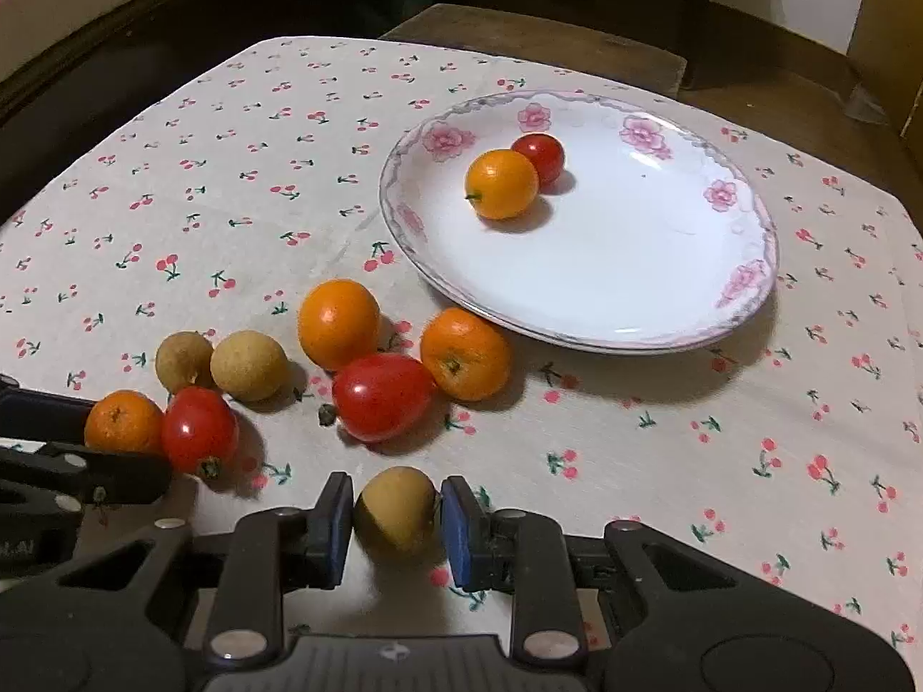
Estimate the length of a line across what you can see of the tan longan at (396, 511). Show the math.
Real size ≈ 2.3 cm
Opposite edges: (394, 552), (399, 466)
Size in pixels = √((399 − 394)² + (552 − 466)²) = 86 px
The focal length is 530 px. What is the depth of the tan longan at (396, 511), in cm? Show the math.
Distance from the camera = focal length × real size ÷ size in pixels = 530 × 2.3 ÷ 86 = 14.2 cm
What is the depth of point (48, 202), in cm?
30.6
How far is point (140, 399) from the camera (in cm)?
18.5
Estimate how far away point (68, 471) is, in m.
0.126
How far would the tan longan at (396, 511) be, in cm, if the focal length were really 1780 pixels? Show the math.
Distance from the camera = focal length × real size ÷ size in pixels = 1780 × 2.3 ÷ 86 = 47.6 cm
